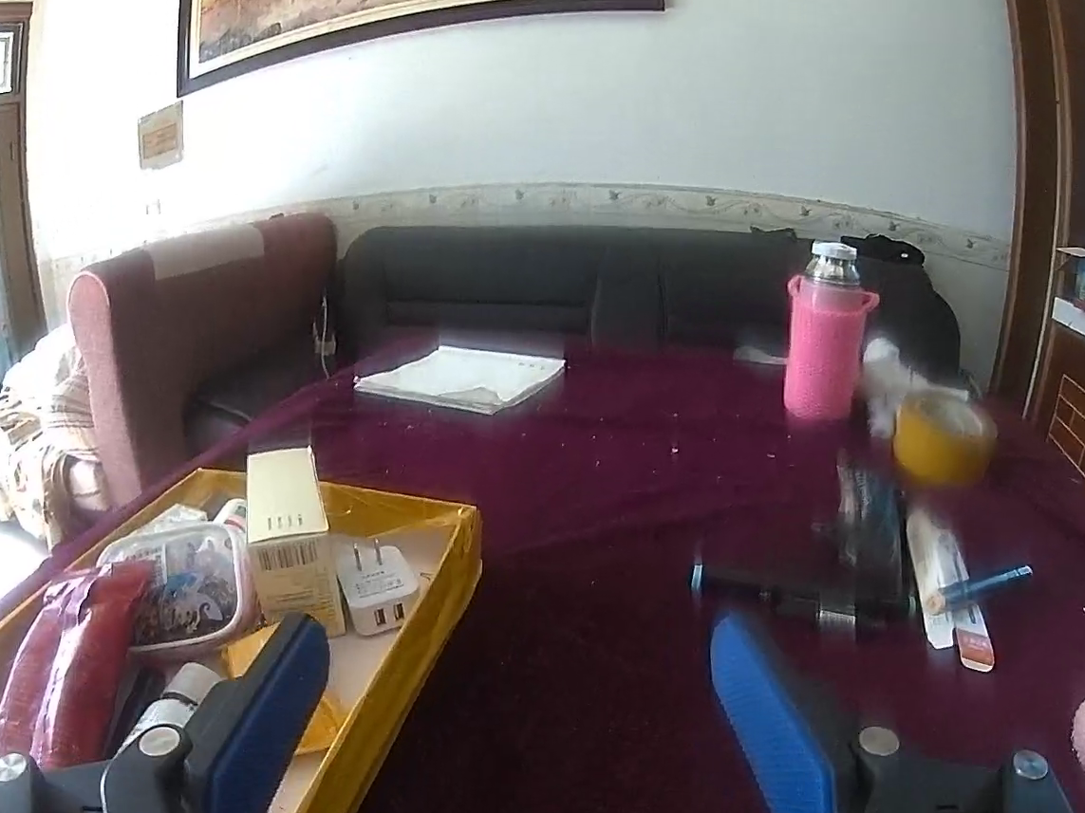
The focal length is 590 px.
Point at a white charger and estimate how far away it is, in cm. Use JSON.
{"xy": [381, 589], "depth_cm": 29.8}
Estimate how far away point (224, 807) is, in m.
0.06
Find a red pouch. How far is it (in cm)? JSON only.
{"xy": [74, 717], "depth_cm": 18.5}
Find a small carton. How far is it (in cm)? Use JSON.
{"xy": [286, 511], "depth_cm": 28.0}
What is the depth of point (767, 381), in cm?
65.3
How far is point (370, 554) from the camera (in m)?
0.33
